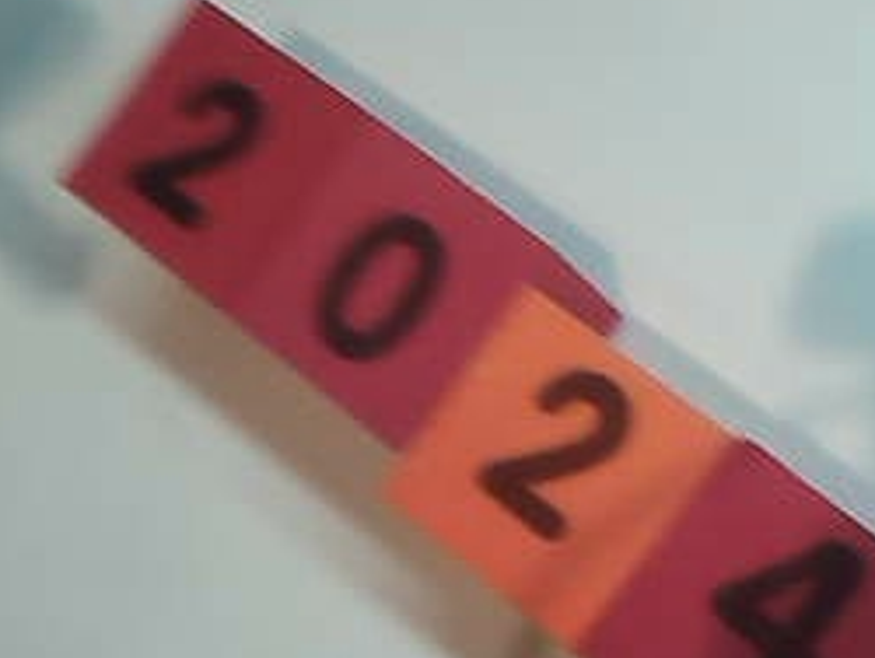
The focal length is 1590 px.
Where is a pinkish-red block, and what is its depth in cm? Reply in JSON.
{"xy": [778, 635], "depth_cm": 28.3}
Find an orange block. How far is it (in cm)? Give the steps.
Location: (558, 460)
Edges: (476, 565), (631, 362)
Size in the image = √((631 − 476)² + (565 − 362)²) = 255 px
Real size ≈ 4.8 cm
Depth = focal length × real size / size in the image = 1590 × 4.8 / 255 = 29.9 cm
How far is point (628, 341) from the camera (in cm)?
35.4
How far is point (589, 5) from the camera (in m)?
0.373
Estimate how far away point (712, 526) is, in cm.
28.9
